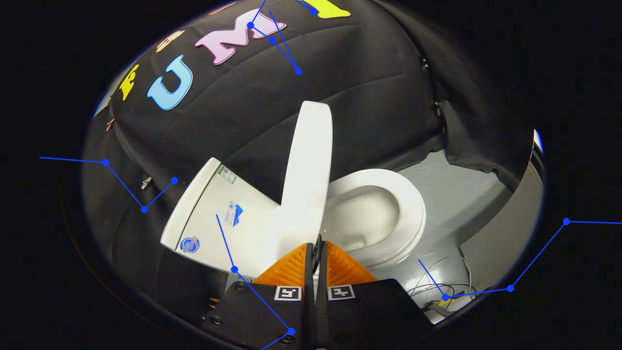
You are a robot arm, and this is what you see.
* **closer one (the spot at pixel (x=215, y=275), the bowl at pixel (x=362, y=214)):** The bowl at pixel (x=362, y=214)
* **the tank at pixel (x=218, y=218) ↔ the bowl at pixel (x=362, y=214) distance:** 45.1 centimeters
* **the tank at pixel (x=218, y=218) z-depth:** 36.5 centimeters
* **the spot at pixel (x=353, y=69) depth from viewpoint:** 49.3 centimeters
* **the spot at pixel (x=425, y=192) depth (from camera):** 68.1 centimeters
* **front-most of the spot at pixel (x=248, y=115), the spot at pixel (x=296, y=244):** The spot at pixel (x=296, y=244)
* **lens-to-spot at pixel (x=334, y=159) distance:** 80.6 centimeters
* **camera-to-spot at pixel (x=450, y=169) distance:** 66.3 centimeters
